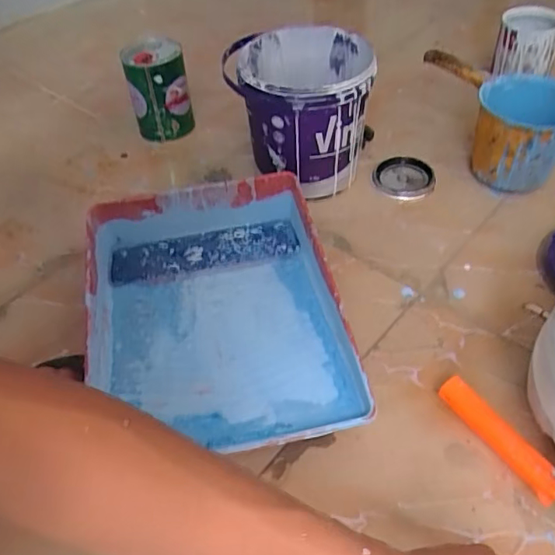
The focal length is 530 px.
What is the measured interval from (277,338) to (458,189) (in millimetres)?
412

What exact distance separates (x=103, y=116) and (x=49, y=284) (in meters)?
0.42

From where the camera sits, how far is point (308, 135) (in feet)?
2.34

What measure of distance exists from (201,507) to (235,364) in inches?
11.21

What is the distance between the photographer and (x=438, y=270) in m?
0.70

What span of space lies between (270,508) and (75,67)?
42.73 inches

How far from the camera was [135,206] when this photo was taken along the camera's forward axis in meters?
0.69

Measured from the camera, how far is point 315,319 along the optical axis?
2.023ft

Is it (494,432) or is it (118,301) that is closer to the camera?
(494,432)

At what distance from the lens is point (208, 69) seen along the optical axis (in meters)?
0.97

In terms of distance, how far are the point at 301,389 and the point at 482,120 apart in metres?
0.48

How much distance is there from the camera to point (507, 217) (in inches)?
29.80

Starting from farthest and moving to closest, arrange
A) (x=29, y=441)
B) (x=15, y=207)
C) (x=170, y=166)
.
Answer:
(x=170, y=166)
(x=15, y=207)
(x=29, y=441)

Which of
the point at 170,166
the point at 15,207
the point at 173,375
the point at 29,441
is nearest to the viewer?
the point at 29,441

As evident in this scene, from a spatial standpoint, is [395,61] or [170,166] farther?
[395,61]

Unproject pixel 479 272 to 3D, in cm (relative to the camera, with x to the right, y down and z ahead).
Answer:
(26.5, -0.7, 69.3)

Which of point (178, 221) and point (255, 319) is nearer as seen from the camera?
point (255, 319)

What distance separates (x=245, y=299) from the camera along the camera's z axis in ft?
2.12

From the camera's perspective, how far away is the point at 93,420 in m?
0.28

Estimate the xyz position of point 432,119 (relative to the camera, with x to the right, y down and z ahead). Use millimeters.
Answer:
(280, -285, 953)

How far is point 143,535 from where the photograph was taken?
0.916 feet

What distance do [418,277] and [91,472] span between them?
52.3 centimetres

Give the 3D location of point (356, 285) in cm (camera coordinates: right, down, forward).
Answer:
(10.3, 1.1, 68.9)
